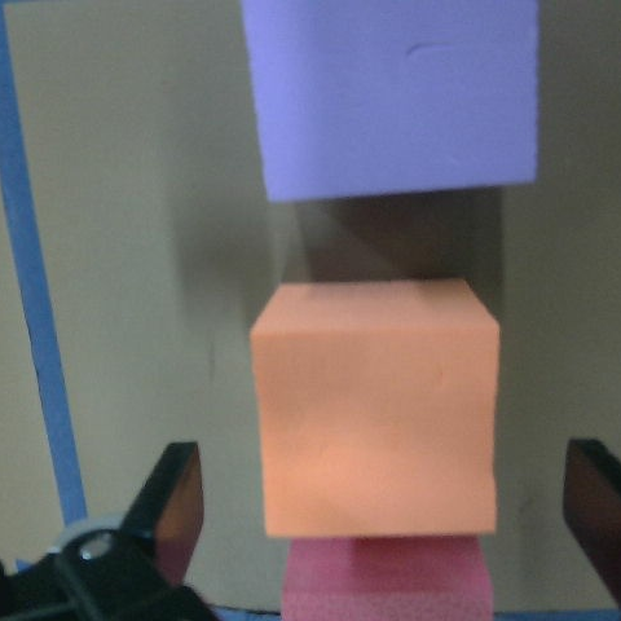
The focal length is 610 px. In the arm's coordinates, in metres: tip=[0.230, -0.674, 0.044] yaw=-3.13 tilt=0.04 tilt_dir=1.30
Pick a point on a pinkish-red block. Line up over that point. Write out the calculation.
Pinkish-red block: pixel (390, 578)
Spot straight below the gripper: (382, 455)
Error right in the picture ≈ 0.002 m
Error up in the picture ≈ -0.045 m
Picture right, in the arm's axes = (cos(yaw), sin(yaw)) = (cos(-3.13), sin(-3.13)) = (-1.000, -0.012)
Picture up, in the arm's axes = (-sin(yaw), cos(yaw)) = (0.012, -1.000)
Move = error right · picture right + error up · picture up = 0.002 · (-1.000, -0.012) + (-0.045) · (0.012, -1.000) = (-0.003, 0.045) m
Goal = tip + move = (0.230, -0.674) + (-0.003, 0.045) = (0.227, -0.629) m
Distance to move = √((-0.003)² + 0.045²) = 0.045 m
Lined up before moving (within 0.02 m)? 0.045 ≥ 0.02, so no
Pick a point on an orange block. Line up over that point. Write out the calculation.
Orange block: pixel (375, 374)
Spot straight below the gripper: (382, 455)
Error right in the picture ≈ -0.002 m
Error up in the picture ≈ 0.024 m
Picture right, in the arm's axes = (cos(yaw), sin(yaw)) = (cos(-3.13), sin(-3.13)) = (-1.000, -0.012)
Picture up, in the arm's axes = (-sin(yaw), cos(yaw)) = (0.012, -1.000)
Move = error right · picture right + error up · picture up = -0.002 · (-1.000, -0.012) + 0.024 · (0.012, -1.000) = (0.002, -0.024) m
Goal = tip + move = (0.230, -0.674) + (0.002, -0.024) = (0.232, -0.698) m
Distance to move = √(0.002² + (-0.024)²) = 0.024 m
Lined up before moving (within 0.02 m)? 0.024 ≥ 0.02, so no
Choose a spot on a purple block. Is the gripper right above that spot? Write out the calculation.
Purple block: pixel (384, 96)
Spot straight below the gripper: (382, 455)
Error right in the picture ≈ 0.000 m
Error up in the picture ≈ 0.088 m
Picture right, in the arm's axes = (cos(yaw), sin(yaw)) = (cos(-3.13), sin(-3.13)) = (-1.000, -0.012)
Picture up, in the arm's axes = (-sin(yaw), cos(yaw)) = (0.012, -1.000)
Move = error right · picture right + error up · picture up = 0.000 · (-1.000, -0.012) + 0.088 · (0.012, -1.000) = (0.001, -0.088) m
Goal = tip + move = (0.230, -0.674) + (0.001, -0.088) = (0.231, -0.762) m
Distance to move = √(0.001² + (-0.088)²) = 0.088 m
Lined up (within 0.02 m)? 0.088 ≥ 0.02, so no
